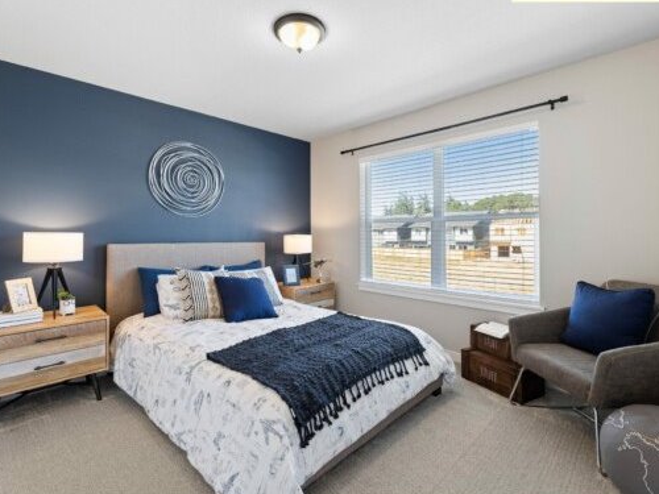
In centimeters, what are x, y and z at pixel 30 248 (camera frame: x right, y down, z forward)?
(-199, 1, 228)

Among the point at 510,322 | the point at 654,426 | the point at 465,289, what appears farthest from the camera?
the point at 465,289

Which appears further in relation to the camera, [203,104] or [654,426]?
[203,104]

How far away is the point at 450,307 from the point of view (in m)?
3.35

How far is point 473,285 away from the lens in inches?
128

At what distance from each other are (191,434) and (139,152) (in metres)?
2.50

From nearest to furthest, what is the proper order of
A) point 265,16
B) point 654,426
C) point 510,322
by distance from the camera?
point 654,426, point 265,16, point 510,322

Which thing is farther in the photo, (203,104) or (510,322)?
(203,104)

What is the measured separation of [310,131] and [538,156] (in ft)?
8.02

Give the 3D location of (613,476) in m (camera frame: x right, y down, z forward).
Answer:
(1.30, 1.05, 1.64)

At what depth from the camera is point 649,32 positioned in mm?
2204

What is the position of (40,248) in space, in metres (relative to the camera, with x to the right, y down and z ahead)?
(-1.93, 0.01, 2.29)

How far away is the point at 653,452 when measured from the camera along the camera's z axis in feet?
4.92

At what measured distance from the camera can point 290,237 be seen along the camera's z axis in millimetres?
4057

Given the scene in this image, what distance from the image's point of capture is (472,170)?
127 inches

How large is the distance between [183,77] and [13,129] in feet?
4.25

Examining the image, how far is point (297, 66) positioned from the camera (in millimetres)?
2601

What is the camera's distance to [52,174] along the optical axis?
8.84 feet

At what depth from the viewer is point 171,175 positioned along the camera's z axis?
132 inches

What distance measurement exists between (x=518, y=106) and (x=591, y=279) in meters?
1.47

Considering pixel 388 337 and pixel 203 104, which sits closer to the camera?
pixel 388 337

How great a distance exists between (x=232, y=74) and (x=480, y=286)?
280cm

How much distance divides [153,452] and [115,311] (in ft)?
4.55
